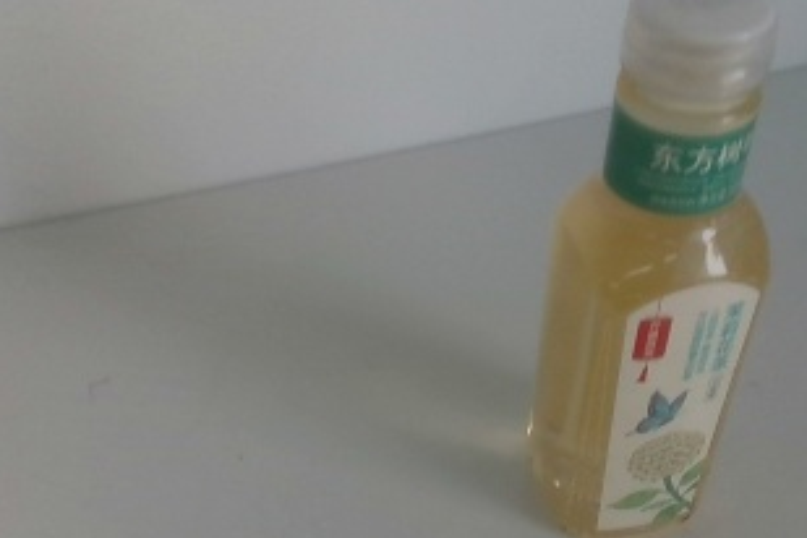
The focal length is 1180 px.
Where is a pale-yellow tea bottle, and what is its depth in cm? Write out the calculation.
Location: (664, 257)
Edge pixels: (557, 240), (767, 269)
Size in the image = √((767 - 557)² + (269 - 240)²) = 212 px
Actual size ≈ 6.2 cm
Distance from the camera = focal length · actual size / size in the image = 1180 · 6.2 / 212 = 34.5 cm
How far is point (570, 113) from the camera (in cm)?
65.0
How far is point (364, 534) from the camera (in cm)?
44.5
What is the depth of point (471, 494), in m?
0.46
